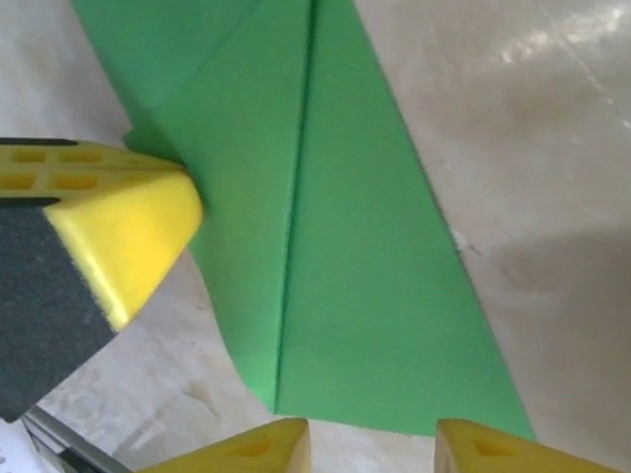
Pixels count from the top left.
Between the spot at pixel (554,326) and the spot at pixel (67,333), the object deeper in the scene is the spot at pixel (67,333).
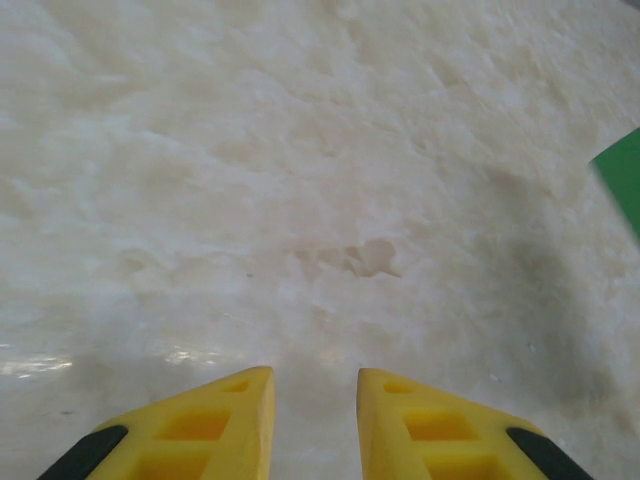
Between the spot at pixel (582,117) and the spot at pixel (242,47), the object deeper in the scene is the spot at pixel (582,117).
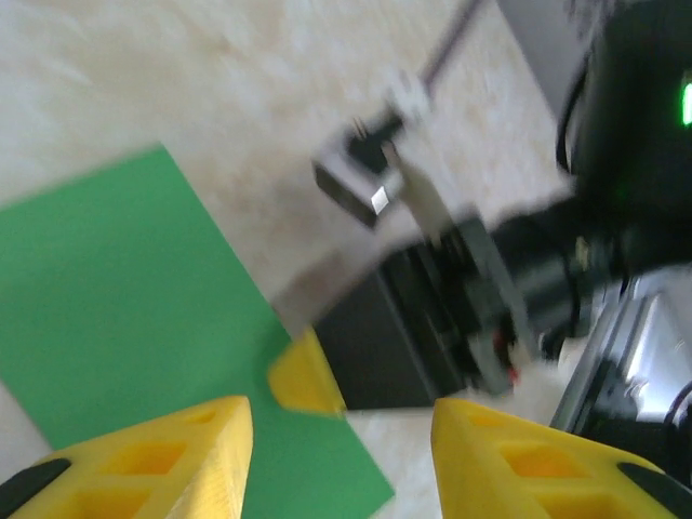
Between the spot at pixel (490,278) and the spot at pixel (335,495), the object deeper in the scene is the spot at pixel (335,495).
